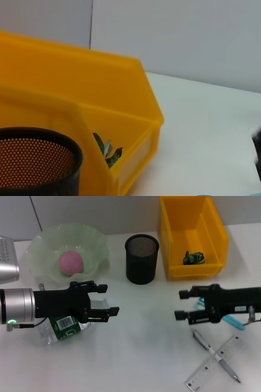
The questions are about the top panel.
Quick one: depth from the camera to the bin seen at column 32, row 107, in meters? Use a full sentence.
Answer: The bin seen at column 32, row 107 sits 0.370 meters from the camera.
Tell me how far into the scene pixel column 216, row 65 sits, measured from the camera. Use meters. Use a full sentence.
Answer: Along the camera's viewing axis, pixel column 216, row 65 is 0.794 meters out.
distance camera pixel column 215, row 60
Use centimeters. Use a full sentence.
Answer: Along the camera's viewing axis, pixel column 215, row 60 is 79.1 centimeters out.
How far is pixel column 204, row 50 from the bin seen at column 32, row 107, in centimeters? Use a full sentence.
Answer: The segment joining pixel column 204, row 50 and the bin seen at column 32, row 107 has a length of 47.6 centimeters.
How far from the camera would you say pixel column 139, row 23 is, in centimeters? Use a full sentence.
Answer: From the viewpoint of this photo, pixel column 139, row 23 is 80.2 centimeters away.
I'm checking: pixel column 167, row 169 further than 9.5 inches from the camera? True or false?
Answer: true
